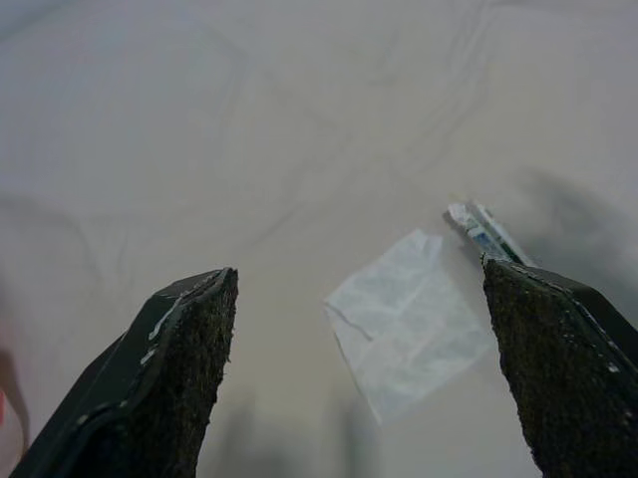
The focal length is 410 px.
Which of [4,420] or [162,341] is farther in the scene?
[4,420]

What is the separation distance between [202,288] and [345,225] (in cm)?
27.3

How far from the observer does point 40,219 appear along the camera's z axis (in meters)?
0.433

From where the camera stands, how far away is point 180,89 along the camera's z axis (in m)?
0.499

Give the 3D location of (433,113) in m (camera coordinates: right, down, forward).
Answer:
(0.109, -0.126, 0.399)

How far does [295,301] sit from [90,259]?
219 mm

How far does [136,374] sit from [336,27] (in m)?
0.519

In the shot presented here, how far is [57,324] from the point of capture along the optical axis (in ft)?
1.197

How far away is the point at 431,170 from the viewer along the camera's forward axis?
366 mm

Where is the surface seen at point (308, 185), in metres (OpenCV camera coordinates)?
(-0.014, -0.052, 0.385)

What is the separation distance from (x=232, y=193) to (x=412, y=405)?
9.88 inches

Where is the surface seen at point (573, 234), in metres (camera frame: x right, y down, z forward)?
(0.196, -0.005, 0.314)

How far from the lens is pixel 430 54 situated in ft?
1.439

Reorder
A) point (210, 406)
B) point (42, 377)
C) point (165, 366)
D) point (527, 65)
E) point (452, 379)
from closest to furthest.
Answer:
point (165, 366), point (210, 406), point (452, 379), point (42, 377), point (527, 65)

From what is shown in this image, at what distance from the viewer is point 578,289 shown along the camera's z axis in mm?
73

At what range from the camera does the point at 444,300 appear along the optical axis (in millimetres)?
307

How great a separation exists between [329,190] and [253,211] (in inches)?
2.93

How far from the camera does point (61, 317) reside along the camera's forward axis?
1.207 feet

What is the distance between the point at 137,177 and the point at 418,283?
1.044 feet

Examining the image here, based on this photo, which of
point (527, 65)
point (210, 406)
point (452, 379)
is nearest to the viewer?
point (210, 406)

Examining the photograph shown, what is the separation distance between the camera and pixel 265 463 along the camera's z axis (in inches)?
10.95

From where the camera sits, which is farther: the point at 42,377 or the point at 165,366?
the point at 42,377

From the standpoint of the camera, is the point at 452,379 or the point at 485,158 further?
the point at 485,158
